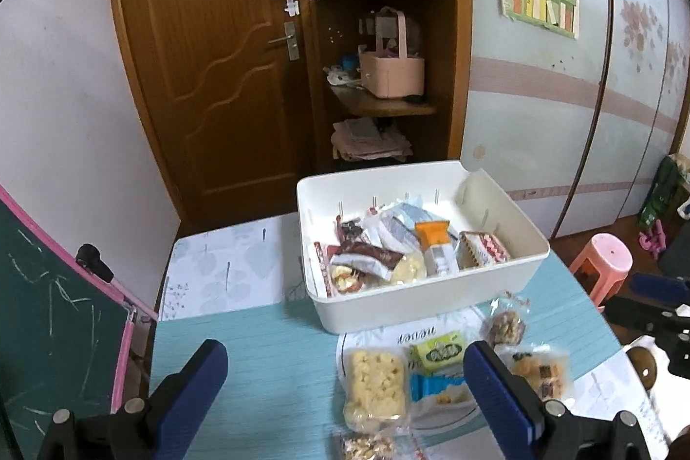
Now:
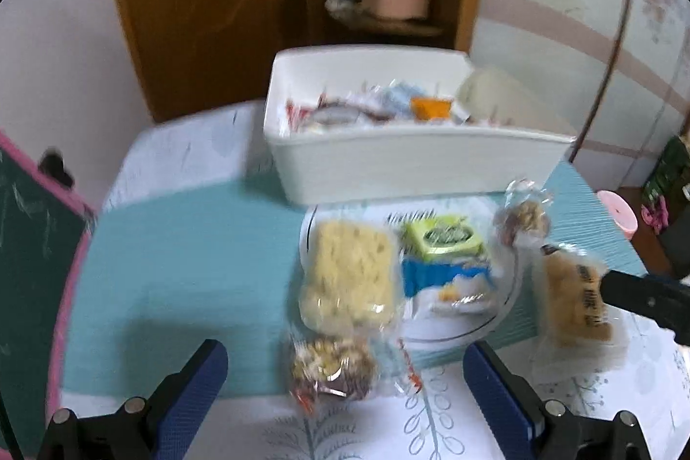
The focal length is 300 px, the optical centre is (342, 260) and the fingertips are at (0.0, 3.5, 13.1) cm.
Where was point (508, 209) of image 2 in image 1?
[493, 318]
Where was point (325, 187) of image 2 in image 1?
[351, 321]
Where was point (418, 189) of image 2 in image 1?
[421, 313]
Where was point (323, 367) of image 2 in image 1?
[364, 454]
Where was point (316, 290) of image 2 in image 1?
[355, 406]
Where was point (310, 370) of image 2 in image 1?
[356, 456]
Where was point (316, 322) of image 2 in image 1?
[356, 427]
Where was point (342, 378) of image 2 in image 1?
[375, 459]
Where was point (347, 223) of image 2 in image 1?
[371, 352]
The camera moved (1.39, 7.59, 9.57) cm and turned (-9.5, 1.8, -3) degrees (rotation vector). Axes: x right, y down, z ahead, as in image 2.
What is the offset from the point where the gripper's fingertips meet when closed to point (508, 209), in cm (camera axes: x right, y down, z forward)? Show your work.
Match in image 1: (493, 318)
Lens distortion: too large to triangulate
Estimated depth ~ 25.6 cm
Right of the camera ~ 16.2 cm
Down from the camera ~ -5.0 cm
From the fingertips = (right, down, depth) - fingertips = (16.2, -5.0, 25.6) - (0.0, 3.5, 13.1) = (16.2, -8.5, 12.5) cm
Between the fingers? no
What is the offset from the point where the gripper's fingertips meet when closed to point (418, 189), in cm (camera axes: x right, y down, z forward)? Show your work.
Match in image 1: (421, 313)
Lens distortion: too large to triangulate
Estimated depth ~ 26.6 cm
Right of the camera ~ 7.0 cm
Down from the camera ~ -6.7 cm
From the fingertips = (right, down, depth) - fingertips = (7.0, -6.7, 26.6) - (0.0, 3.5, 13.1) = (7.0, -10.2, 13.5) cm
Between the fingers? no
